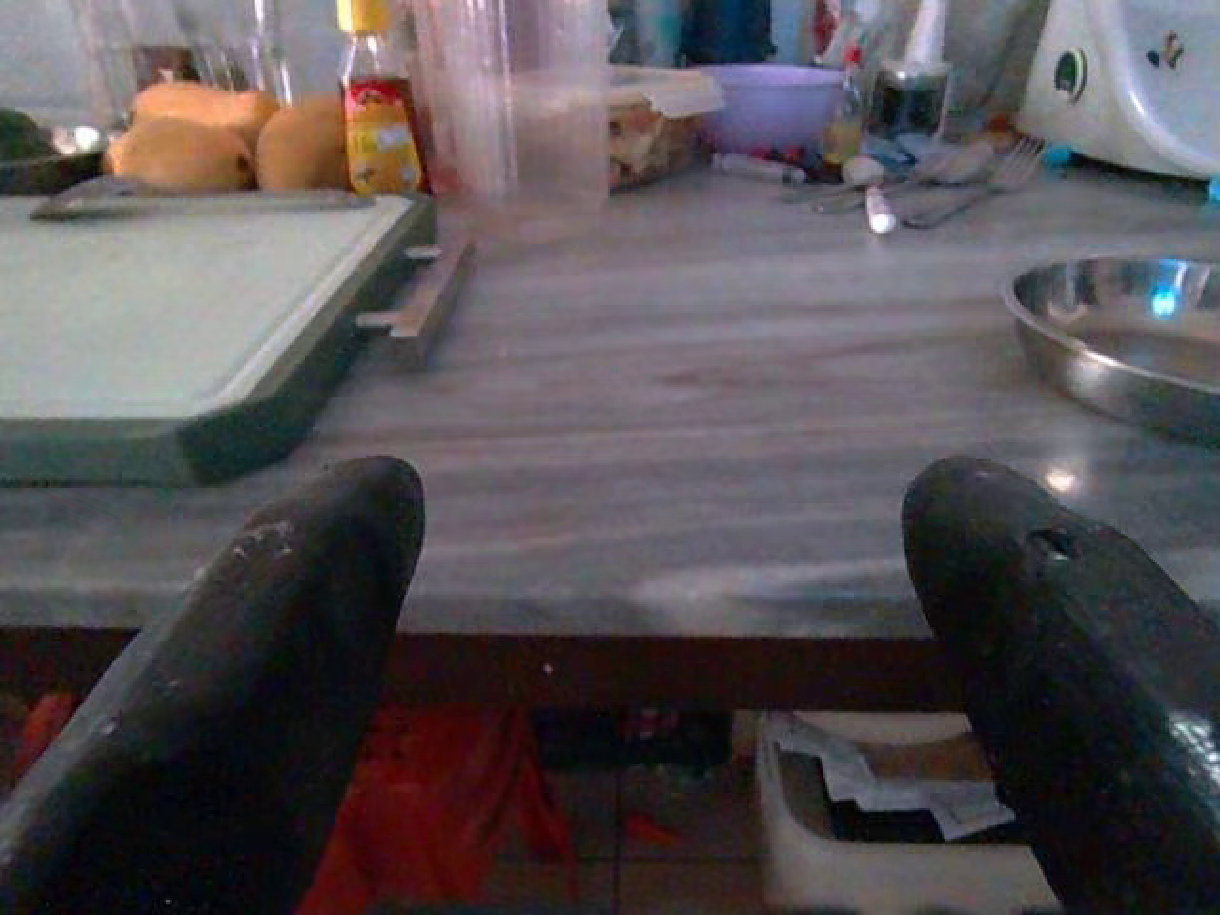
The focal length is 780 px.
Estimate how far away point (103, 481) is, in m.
0.236
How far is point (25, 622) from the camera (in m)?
0.208
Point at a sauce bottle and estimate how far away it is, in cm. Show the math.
Pixel: (387, 162)
Opposite edges: (343, 100), (410, 93)
Size in the image = √((410 - 343)² + (100 - 93)²) = 67 px
Physical size ≈ 4.0 cm
Depth = focal length × physical size / size in the image = 780 × 4.0 / 67 = 46.6 cm
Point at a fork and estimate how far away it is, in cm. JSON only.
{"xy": [1015, 172], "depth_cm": 57.7}
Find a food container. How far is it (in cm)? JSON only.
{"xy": [658, 105], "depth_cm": 51.3}
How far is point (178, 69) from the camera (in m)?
0.627
